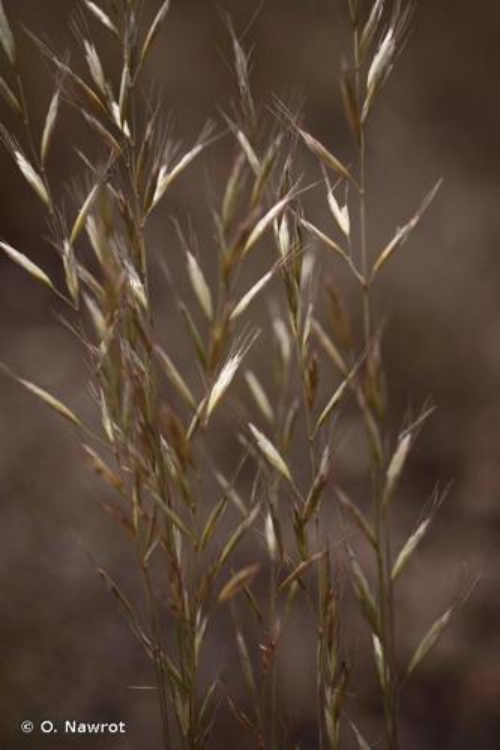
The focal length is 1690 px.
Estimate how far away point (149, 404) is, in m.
0.23
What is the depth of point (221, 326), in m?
0.22
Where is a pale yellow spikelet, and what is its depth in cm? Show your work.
Pixel: (200, 285)
Endpoints: (188, 251), (210, 318)
Span in the image = sqrt((210 - 188)**2 + (318 - 251)**2) = 71 px
Physical span ~ 1.0 cm
Depth = focal length * physical span / span in the image = 1690 * 1.0 / 71 = 23.8 cm
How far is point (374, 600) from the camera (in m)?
0.24
